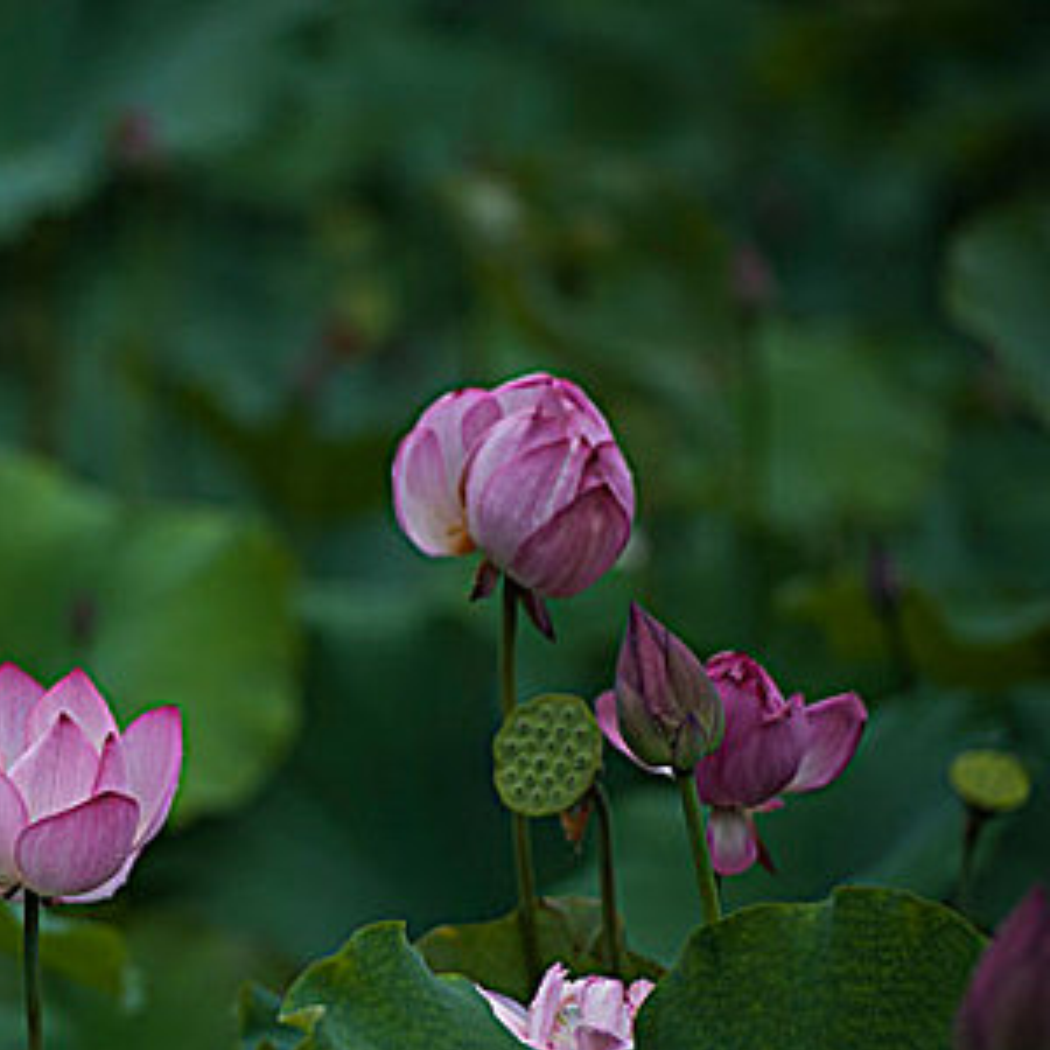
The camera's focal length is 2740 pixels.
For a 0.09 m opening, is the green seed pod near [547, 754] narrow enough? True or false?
true
